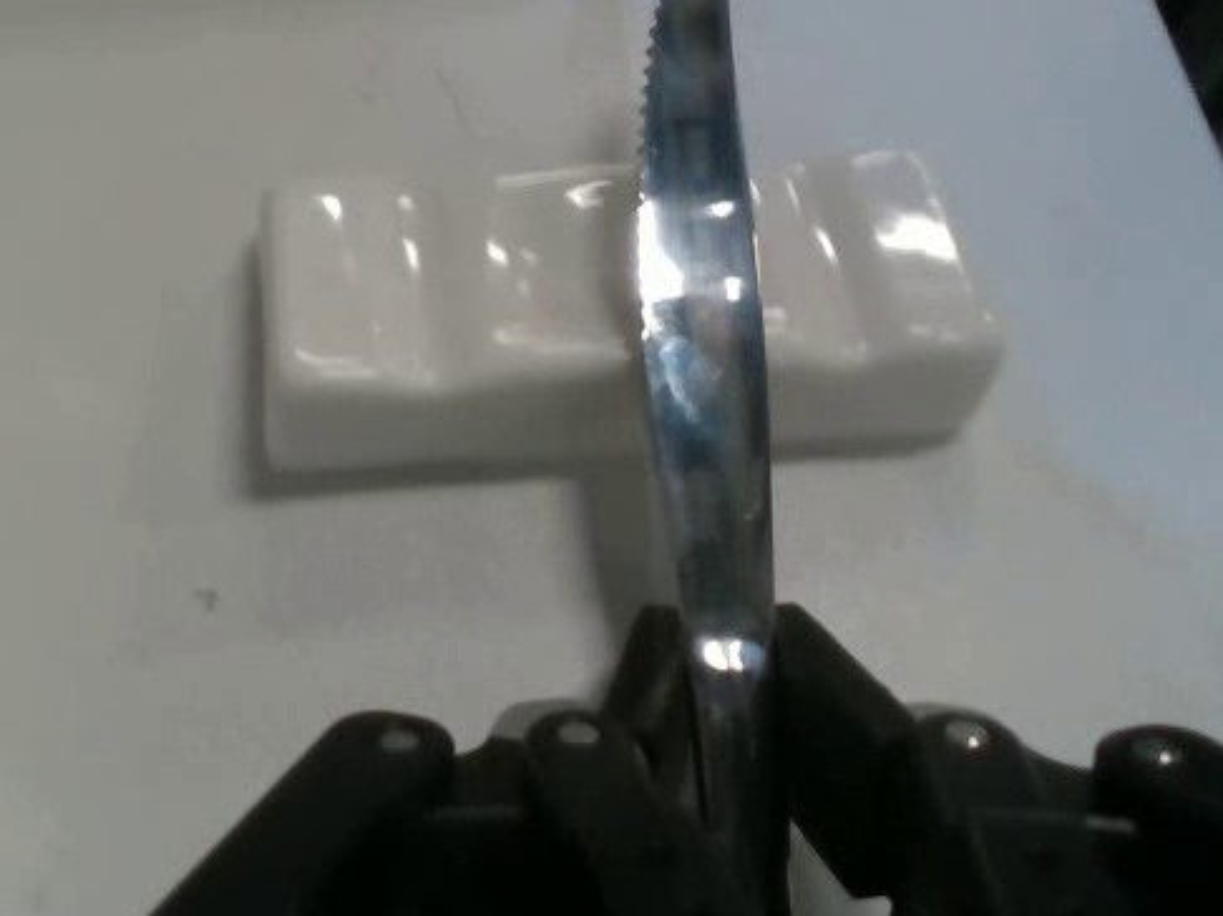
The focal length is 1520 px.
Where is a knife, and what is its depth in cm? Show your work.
Location: (700, 315)
Endpoints: (647, 402), (765, 394)
Size in the image = √((765 − 647)² + (402 − 394)²) = 118 px
Actual size ≈ 1.5 cm
Depth = focal length × actual size ÷ size in the image = 1520 × 1.5 ÷ 118 = 19.3 cm
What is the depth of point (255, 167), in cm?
24.1
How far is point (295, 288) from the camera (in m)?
0.209
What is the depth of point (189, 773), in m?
0.195
